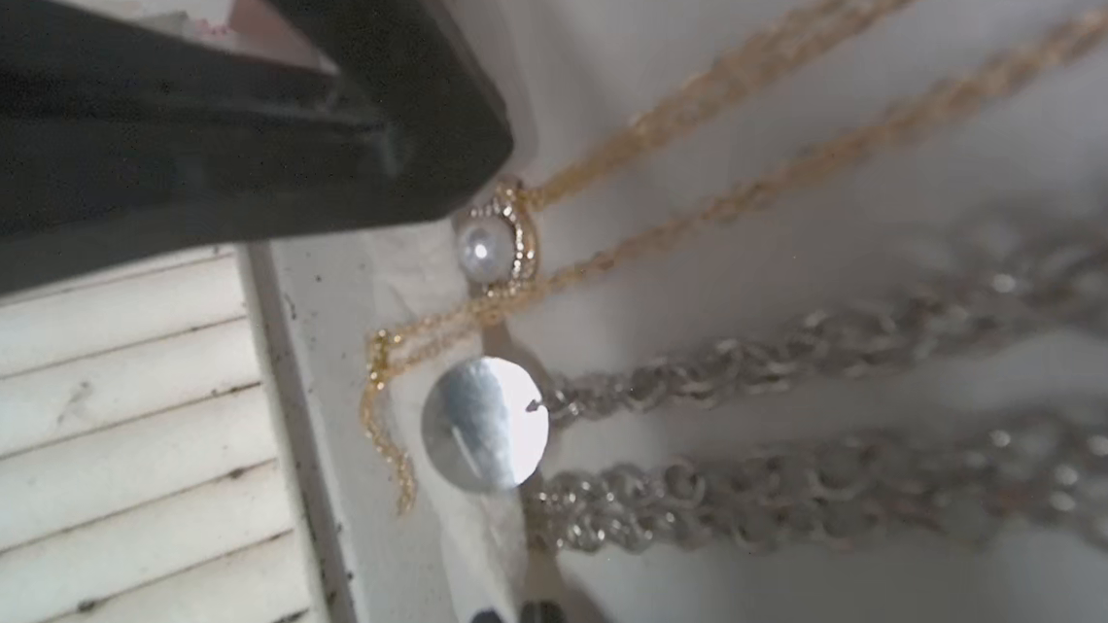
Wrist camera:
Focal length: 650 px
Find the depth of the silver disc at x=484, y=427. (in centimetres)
The silver disc at x=484, y=427 sits about 9.4 centimetres away.

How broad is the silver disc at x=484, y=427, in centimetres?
2.0 centimetres

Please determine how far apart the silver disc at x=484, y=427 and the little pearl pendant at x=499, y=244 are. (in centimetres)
approx 2.5 centimetres

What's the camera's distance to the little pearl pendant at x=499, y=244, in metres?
It's 0.097 metres away.

